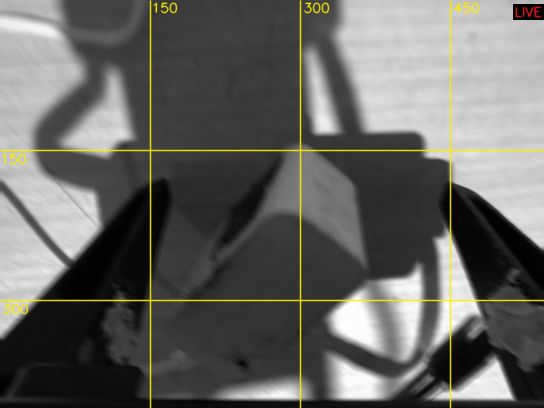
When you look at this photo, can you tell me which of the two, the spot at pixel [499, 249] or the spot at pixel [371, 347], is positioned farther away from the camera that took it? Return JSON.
{"result": "spot at pixel [371, 347]"}

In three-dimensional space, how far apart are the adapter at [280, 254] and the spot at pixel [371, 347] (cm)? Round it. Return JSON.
{"result_cm": 9}

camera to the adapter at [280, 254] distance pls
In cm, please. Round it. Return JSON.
{"result_cm": 8}

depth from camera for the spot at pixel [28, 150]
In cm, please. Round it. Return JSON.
{"result_cm": 13}

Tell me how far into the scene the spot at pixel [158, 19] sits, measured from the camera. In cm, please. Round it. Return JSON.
{"result_cm": 12}

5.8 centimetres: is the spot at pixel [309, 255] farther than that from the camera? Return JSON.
{"result": true}

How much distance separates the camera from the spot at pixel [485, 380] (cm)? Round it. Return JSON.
{"result_cm": 16}

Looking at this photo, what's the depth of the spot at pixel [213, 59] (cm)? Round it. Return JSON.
{"result_cm": 12}

